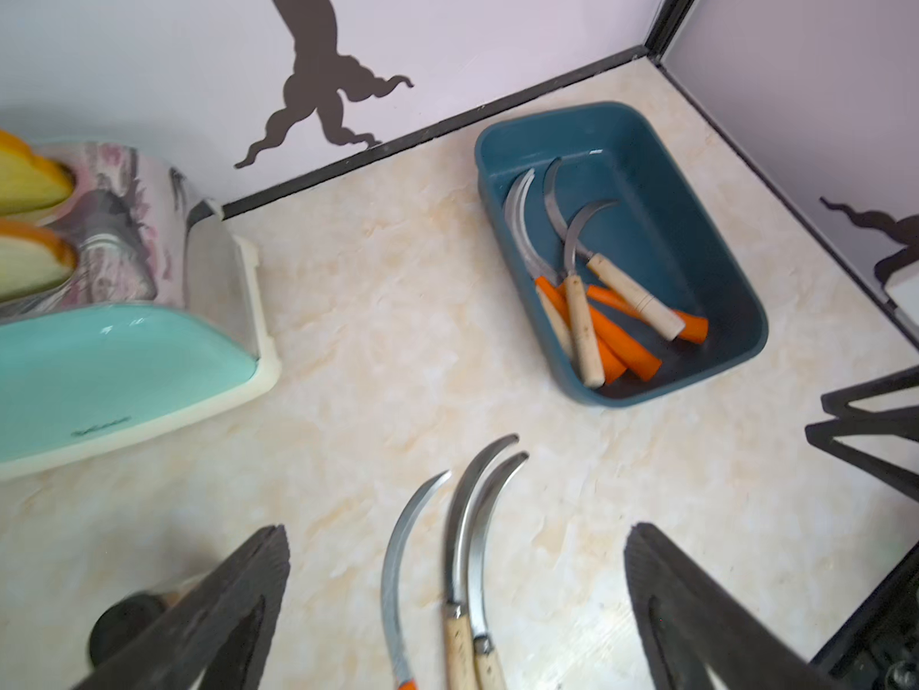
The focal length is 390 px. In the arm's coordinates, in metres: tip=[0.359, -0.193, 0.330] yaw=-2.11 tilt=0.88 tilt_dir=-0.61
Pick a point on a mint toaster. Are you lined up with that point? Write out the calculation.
Mint toaster: pixel (75, 371)
Going straight down, the gripper lands at: (426, 518)
Offset right in the image ≈ -0.230 m
Offset up in the image ≈ 0.085 m
Image right, in the arm's axes = (cos(yaw), sin(yaw)) = (cos(-2.11), sin(-2.11)) = (-0.513, -0.858)
Image up, in the arm's axes = (-sin(yaw), cos(yaw)) = (0.858, -0.513)
Move = offset right · image right + offset up · image up = -0.230 · (-0.513, -0.858) + 0.085 · (0.858, -0.513) = (0.191, 0.154) m
New position = tip + move = (0.359, -0.193) + (0.191, 0.154) = (0.550, -0.039) m
Distance to move = √(0.191² + 0.154²) = 0.245 m
Lined up (within 0.02 m)? 0.245 ≥ 0.02, so no
